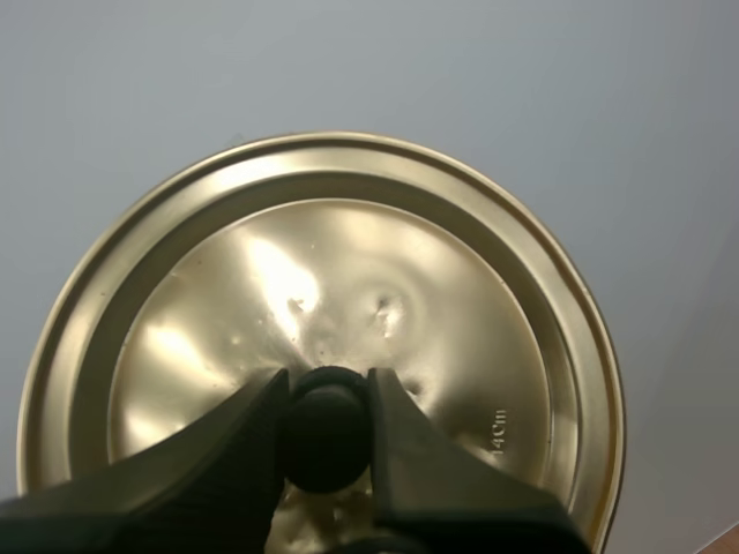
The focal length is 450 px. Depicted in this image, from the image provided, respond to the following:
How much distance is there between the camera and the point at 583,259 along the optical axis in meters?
0.354

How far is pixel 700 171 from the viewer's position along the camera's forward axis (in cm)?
34.7

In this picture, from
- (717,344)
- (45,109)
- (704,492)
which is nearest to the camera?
(45,109)

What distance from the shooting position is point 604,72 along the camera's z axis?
31.5cm

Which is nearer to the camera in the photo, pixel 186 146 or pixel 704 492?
pixel 186 146

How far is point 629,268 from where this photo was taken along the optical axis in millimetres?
361

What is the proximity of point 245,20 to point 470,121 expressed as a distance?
16.7cm

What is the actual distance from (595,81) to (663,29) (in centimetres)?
6.0

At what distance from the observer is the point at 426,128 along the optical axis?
317 mm

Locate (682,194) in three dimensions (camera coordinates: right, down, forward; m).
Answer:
(0.241, -0.064, 0.351)

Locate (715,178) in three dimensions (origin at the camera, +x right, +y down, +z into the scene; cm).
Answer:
(26.7, -7.7, 35.2)

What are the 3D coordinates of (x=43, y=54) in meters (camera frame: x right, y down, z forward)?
(-0.221, -0.146, 0.294)

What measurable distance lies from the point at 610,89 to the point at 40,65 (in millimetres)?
390

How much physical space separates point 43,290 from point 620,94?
43.9 cm

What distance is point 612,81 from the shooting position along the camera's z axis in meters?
0.316

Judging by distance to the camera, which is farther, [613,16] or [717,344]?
[717,344]

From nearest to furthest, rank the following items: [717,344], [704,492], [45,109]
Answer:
[45,109]
[717,344]
[704,492]

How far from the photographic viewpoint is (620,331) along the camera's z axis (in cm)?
37.9

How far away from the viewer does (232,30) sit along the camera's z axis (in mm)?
299

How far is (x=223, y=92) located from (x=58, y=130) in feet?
0.378

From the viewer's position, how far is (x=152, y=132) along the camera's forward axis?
30.7 centimetres

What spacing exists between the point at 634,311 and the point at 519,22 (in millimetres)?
246

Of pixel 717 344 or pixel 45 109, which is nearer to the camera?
pixel 45 109
